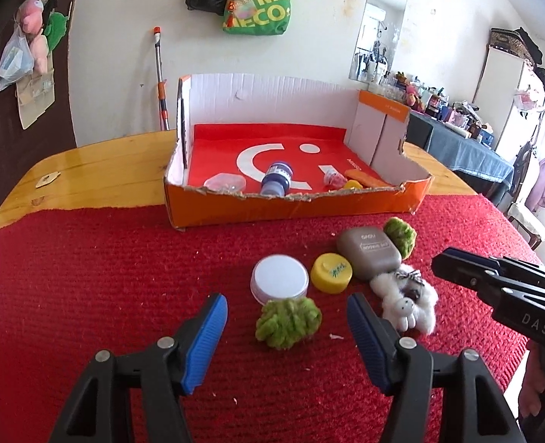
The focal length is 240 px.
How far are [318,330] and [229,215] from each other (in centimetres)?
11.2

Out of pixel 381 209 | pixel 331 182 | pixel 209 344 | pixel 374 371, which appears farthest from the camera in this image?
pixel 331 182

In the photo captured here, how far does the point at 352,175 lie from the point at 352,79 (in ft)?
4.28

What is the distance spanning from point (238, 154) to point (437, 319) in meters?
0.30

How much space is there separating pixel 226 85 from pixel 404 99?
1.33 m

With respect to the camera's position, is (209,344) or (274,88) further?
(274,88)

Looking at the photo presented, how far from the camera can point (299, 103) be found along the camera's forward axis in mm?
338

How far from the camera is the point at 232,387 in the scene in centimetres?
10.2

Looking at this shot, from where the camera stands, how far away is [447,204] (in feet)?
0.96

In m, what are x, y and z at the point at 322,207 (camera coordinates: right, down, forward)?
(0.044, -0.013, 0.205)

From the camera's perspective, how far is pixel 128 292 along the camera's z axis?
138 millimetres

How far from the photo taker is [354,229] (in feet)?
0.61

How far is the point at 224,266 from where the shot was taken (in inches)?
6.57

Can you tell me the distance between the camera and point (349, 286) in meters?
0.16

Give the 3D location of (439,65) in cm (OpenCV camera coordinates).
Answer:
(118.9, -119.0, 110.8)

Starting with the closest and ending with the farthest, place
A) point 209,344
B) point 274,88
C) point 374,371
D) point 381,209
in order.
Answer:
point 374,371, point 209,344, point 381,209, point 274,88

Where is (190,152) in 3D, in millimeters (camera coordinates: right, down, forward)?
(-111, -93, 293)

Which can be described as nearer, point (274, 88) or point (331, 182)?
point (331, 182)

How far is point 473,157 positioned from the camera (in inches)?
34.96

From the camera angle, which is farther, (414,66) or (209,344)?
(414,66)

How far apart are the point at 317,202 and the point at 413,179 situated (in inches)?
6.05

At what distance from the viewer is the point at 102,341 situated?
0.11 m

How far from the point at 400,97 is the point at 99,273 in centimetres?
157.6
